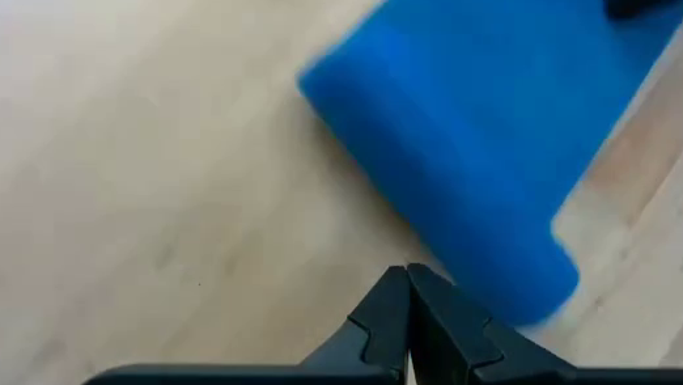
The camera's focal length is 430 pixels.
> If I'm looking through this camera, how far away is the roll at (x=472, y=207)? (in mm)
In camera coordinates, the roll at (x=472, y=207) has a depth of 123 mm.
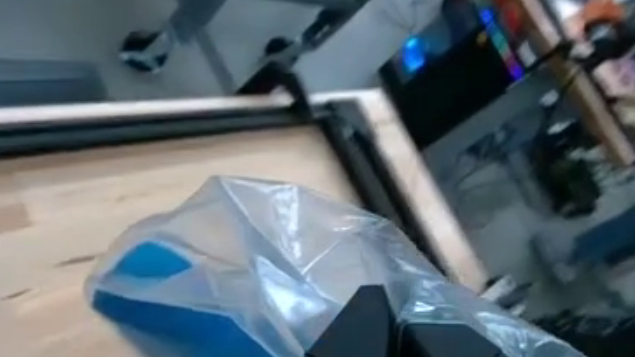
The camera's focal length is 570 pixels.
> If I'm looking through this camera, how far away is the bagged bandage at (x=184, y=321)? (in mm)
In camera coordinates, the bagged bandage at (x=184, y=321) has a depth of 113 mm.
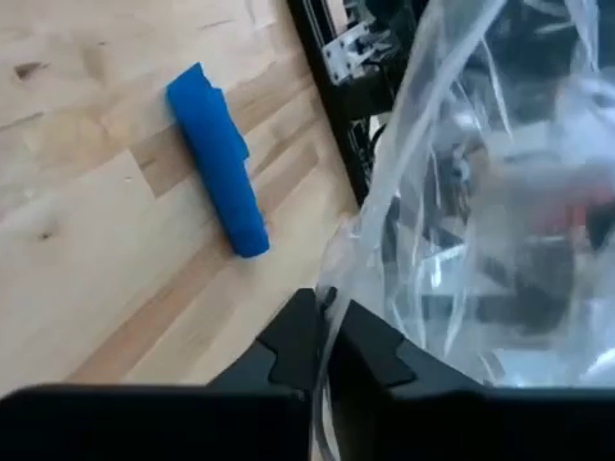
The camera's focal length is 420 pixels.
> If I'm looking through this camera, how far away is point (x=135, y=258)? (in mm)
In camera coordinates, point (x=135, y=258) has a depth of 299 mm.
